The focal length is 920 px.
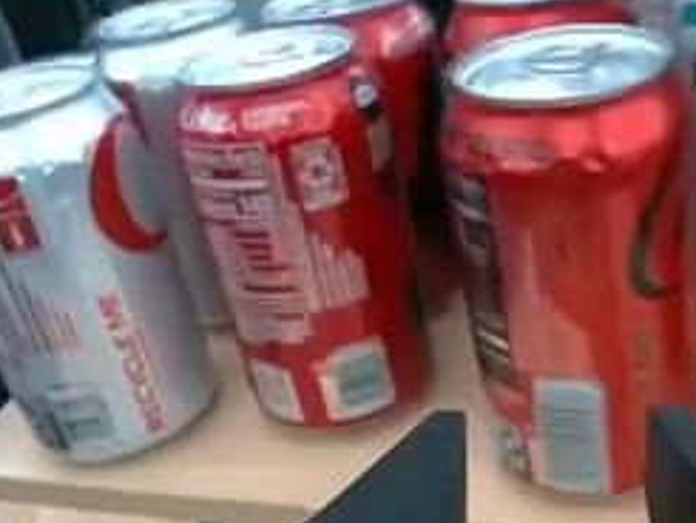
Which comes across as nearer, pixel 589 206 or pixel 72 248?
pixel 589 206

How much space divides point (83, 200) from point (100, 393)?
0.211ft

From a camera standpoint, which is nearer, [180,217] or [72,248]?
[72,248]

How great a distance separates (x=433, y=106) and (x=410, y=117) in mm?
17

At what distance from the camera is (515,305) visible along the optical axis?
22.9 cm

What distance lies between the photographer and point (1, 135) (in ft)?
0.911

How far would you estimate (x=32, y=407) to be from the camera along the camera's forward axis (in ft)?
1.026

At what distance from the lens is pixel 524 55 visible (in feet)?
0.759

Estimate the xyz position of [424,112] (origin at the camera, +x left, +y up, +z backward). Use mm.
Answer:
(-28, 52, -320)

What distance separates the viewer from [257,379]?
308 mm

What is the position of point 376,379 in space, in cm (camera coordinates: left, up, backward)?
(-1.0, -3.8, -29.7)

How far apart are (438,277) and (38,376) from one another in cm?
14.9

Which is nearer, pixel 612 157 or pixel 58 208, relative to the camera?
pixel 612 157

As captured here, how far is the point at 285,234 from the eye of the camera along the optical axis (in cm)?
27.0

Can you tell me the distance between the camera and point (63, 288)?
11.30 inches

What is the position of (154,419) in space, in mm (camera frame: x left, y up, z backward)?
(62, -52, -315)

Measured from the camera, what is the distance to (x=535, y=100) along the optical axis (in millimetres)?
206

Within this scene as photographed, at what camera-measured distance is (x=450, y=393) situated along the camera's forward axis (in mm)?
316

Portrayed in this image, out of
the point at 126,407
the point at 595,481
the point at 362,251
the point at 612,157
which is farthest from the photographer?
the point at 126,407

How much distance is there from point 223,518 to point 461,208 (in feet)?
0.451

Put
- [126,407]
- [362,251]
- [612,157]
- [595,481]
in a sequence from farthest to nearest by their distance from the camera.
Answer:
[126,407] > [362,251] > [595,481] > [612,157]

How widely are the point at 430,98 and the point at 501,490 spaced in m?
0.138

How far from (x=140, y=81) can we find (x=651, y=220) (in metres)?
0.186
